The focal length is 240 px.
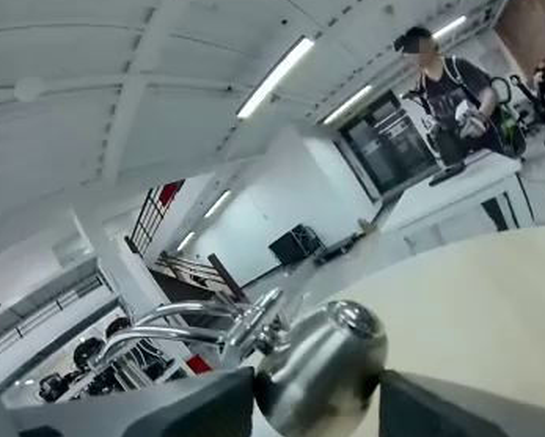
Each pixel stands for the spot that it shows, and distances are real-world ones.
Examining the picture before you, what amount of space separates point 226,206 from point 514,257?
599.1 centimetres

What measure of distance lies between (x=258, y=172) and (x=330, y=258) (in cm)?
255.5

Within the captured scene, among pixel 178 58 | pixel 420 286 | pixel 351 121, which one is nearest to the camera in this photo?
pixel 420 286

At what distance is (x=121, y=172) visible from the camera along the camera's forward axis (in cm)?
310.6

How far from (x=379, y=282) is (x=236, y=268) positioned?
20.126ft

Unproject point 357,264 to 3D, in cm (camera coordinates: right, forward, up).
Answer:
(125.4, 329.5, -67.9)

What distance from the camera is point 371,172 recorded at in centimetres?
543.6

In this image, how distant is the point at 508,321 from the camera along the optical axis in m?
0.185

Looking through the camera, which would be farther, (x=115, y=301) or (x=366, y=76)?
(x=366, y=76)

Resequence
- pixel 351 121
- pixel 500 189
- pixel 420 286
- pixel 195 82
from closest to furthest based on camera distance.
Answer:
pixel 420 286
pixel 500 189
pixel 195 82
pixel 351 121

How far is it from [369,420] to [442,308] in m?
0.217

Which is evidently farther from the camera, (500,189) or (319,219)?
(319,219)

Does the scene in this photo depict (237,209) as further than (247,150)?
Yes

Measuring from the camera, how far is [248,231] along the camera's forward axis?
6011mm

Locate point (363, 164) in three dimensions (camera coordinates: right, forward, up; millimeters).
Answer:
(2183, 5498, 1383)

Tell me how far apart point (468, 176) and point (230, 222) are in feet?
18.522

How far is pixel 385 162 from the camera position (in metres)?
5.199

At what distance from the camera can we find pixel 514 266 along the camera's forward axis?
0.830ft

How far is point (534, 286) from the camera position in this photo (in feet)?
0.625

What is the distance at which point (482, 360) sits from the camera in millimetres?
169

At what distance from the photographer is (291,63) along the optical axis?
2.403m

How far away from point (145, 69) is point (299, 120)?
3.786 meters

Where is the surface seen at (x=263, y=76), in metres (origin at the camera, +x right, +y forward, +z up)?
(-0.182, 3.112, 1.949)
